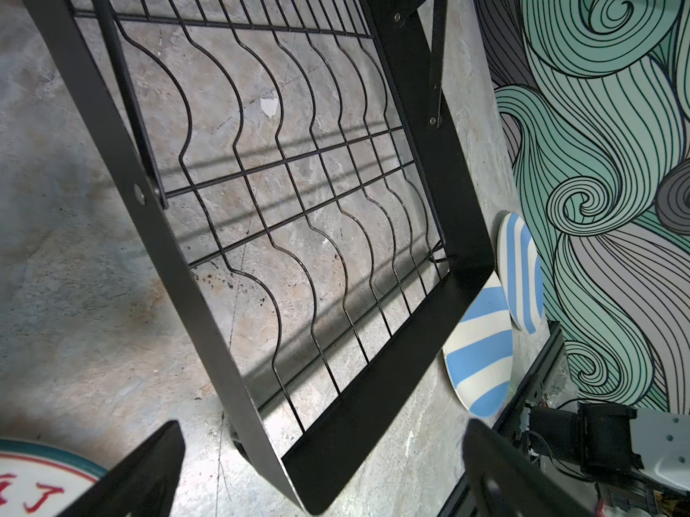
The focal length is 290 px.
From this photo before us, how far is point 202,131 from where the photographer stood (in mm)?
181

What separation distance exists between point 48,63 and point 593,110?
0.770 meters

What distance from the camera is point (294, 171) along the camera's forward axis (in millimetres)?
226

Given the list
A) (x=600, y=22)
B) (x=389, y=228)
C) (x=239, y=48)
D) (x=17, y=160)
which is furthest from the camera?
(x=600, y=22)

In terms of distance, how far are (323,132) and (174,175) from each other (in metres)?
0.131

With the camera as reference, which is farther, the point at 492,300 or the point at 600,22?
the point at 600,22

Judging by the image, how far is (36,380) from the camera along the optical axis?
0.393ft

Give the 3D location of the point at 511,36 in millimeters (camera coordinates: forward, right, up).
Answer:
(633, 338, 427)

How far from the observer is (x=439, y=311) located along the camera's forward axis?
0.290 m

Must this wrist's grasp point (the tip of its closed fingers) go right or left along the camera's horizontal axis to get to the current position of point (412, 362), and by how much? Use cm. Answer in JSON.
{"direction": "right", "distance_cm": 6.2}

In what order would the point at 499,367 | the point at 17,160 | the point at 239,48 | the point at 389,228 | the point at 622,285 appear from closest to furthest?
the point at 17,160 → the point at 239,48 → the point at 389,228 → the point at 499,367 → the point at 622,285

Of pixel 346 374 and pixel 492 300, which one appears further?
pixel 492 300

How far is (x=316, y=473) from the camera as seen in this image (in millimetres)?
178

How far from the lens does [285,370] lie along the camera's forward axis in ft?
0.663

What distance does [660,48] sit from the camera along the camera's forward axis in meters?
0.519

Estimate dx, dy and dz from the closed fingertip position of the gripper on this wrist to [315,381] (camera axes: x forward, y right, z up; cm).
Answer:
(12.3, -1.6, -3.5)

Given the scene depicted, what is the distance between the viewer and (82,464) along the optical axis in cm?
11.2

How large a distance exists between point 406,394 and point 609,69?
26.74 inches

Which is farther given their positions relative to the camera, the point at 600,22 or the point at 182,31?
the point at 600,22

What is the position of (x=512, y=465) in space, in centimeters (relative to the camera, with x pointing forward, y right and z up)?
(7.4, 4.1, -4.8)

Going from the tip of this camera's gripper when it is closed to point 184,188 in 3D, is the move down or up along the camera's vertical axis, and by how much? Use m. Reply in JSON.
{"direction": "up", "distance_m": 0.092}

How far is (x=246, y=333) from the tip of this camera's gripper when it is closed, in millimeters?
110

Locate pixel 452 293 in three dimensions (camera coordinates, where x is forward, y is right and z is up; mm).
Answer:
(312, 111, -35)

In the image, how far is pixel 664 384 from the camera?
596 millimetres

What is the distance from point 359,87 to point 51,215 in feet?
0.877

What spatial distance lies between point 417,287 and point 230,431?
8.71 inches

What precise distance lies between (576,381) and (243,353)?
793 mm
